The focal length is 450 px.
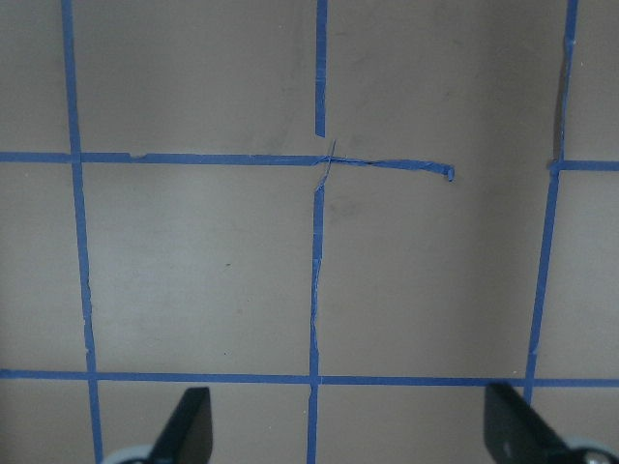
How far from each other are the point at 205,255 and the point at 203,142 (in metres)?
0.12

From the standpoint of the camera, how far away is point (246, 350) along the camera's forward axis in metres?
0.49

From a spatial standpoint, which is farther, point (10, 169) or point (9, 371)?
point (9, 371)

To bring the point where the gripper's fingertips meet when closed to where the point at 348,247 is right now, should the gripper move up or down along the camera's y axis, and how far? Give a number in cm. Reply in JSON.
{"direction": "up", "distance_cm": 4.3}

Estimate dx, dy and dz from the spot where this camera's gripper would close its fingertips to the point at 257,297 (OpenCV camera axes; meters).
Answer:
(-0.068, 0.010, 0.316)

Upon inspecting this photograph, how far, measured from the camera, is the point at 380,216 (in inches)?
18.12

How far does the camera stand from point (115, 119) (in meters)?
0.44

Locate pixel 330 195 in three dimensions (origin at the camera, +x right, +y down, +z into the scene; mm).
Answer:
(20, -39, 456)

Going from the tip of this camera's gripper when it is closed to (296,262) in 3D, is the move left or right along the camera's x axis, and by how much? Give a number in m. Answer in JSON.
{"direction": "left", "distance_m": 0.027}

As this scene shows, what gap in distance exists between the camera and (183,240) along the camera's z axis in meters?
0.47

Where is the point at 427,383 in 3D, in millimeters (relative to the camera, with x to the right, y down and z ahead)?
(129, 165, 494)

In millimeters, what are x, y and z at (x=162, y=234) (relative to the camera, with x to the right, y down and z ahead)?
(-153, 1, 464)

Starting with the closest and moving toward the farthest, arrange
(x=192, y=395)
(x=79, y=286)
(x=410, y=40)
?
1. (x=192, y=395)
2. (x=410, y=40)
3. (x=79, y=286)

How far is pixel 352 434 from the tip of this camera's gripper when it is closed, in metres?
0.39

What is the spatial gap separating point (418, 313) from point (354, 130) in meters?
0.20

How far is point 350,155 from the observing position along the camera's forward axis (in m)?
0.45

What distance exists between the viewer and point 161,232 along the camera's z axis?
0.46 meters

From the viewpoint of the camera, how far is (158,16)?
0.42 metres

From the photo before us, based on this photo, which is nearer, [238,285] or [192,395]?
[192,395]

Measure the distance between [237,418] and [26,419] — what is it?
0.780 ft

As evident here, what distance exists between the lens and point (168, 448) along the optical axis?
4.34 inches

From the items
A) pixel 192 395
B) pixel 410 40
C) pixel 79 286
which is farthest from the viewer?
pixel 79 286

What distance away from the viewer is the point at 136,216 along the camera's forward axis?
0.46 metres

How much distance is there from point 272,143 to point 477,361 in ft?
1.05

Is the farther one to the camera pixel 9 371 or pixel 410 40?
pixel 9 371

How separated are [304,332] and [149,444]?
0.729 feet

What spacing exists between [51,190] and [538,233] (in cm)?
50.0
